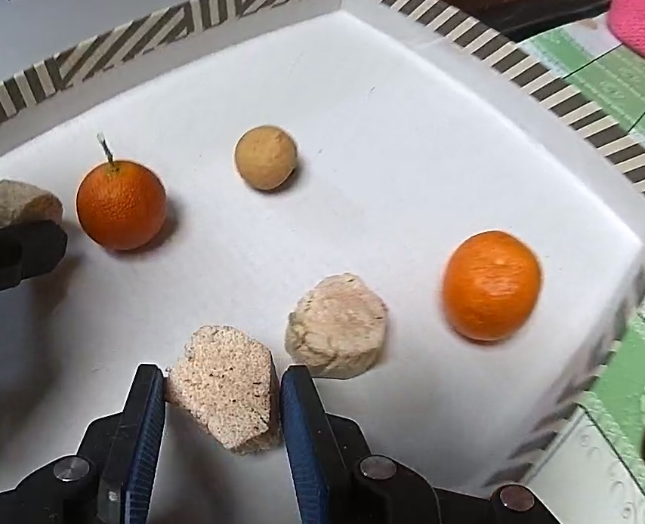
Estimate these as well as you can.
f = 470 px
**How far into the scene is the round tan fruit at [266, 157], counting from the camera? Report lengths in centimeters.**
16.2cm.

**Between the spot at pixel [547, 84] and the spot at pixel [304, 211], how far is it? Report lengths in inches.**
5.3in.

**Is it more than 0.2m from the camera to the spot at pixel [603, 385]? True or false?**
False.

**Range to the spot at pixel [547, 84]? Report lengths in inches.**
7.6in.

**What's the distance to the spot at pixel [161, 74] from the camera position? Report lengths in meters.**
0.211m.

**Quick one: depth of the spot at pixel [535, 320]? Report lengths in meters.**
0.159m.

